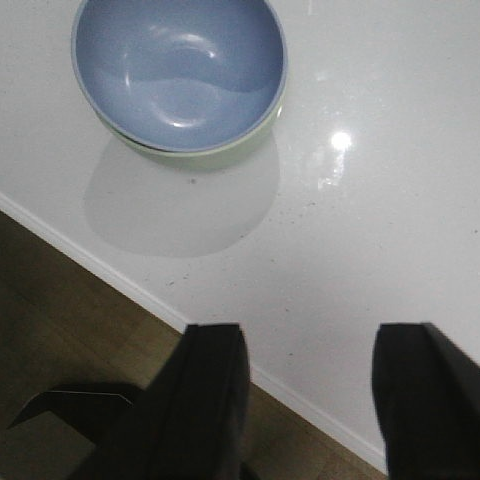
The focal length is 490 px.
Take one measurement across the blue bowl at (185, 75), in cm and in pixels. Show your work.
True span ≈ 13.2 cm
Edges: (76, 77), (285, 77)
Apparent span = 285 - 76 = 209 px
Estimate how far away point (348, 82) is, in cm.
40.3
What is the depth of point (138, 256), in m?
0.342
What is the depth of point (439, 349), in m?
0.097
